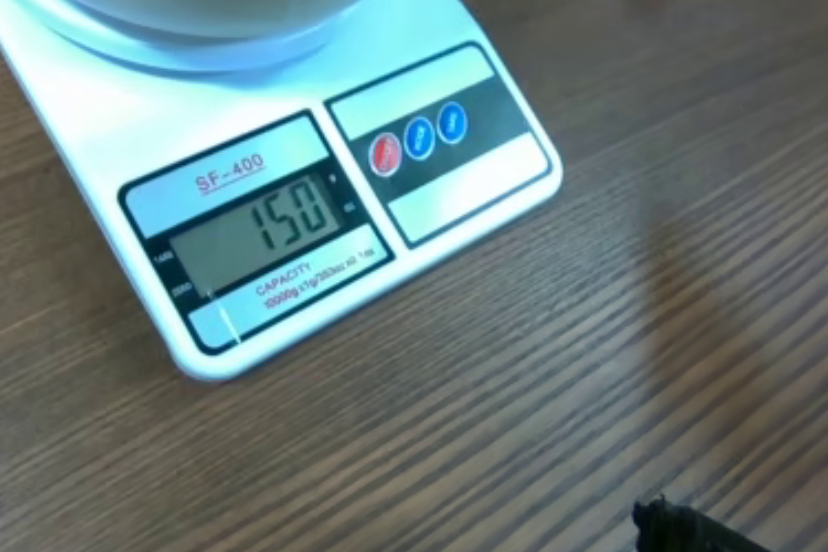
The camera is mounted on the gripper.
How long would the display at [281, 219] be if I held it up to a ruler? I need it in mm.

About 50 mm.

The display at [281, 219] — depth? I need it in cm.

Maybe 21.8 cm.

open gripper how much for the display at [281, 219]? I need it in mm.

About 20 mm.

